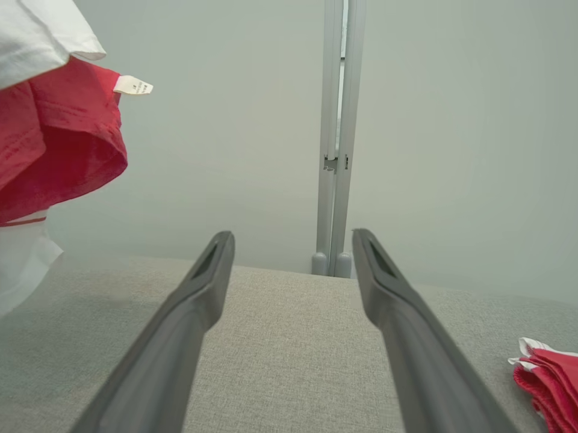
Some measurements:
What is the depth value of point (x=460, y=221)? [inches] 25.8 inches.
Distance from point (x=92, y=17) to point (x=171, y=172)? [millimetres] 374 millimetres.
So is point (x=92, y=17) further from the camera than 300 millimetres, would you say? Yep.
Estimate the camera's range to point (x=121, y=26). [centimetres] 61.5 centimetres.
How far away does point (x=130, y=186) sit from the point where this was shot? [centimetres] 76.7 centimetres.
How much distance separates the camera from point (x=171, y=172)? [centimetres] 73.1 centimetres.
